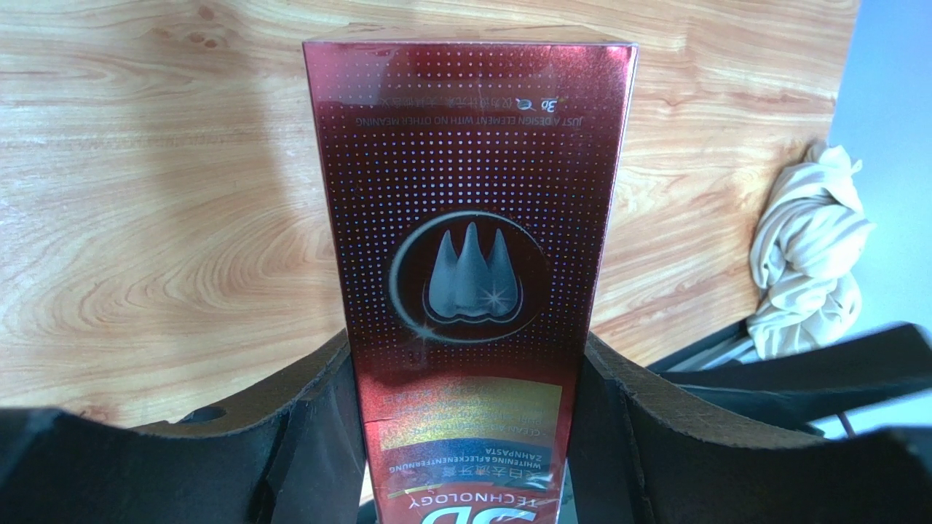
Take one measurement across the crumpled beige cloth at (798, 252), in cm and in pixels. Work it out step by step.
Actual size ≈ 11.0 cm
Endpoints: (752, 244), (856, 262)
Size in pixels = √((856 − 752)² + (262 − 244)²) = 106 px
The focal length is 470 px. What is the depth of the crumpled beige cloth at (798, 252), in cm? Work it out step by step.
Depth = focal length × actual size ÷ size in pixels = 470 × 11.0 ÷ 106 = 48.8 cm
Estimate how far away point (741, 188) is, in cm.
49.3
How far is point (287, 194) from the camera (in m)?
0.227
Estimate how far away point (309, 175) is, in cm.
23.1
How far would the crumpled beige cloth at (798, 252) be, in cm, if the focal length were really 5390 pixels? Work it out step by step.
Depth = focal length × actual size ÷ size in pixels = 5390 × 11.0 ÷ 106 = 559.3 cm
